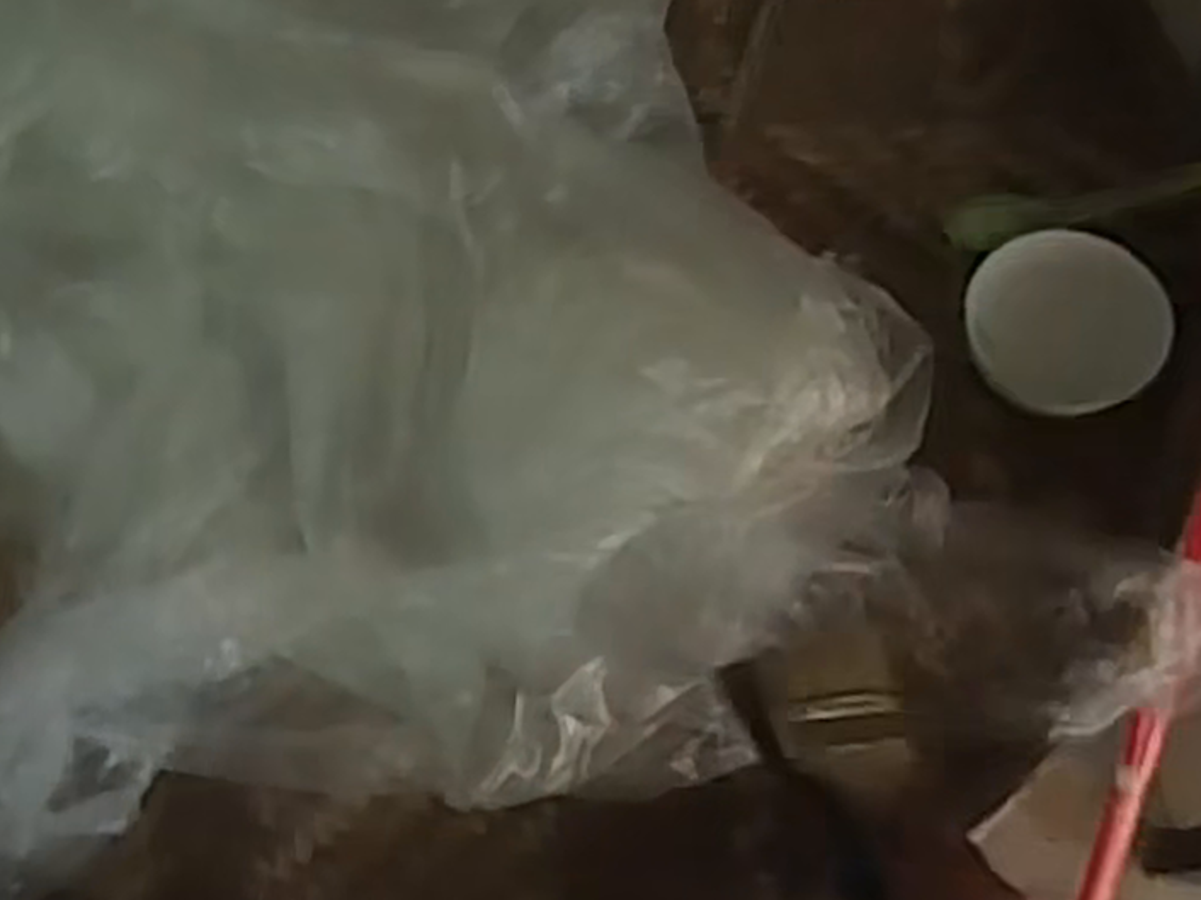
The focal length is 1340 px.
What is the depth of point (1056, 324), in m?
0.800
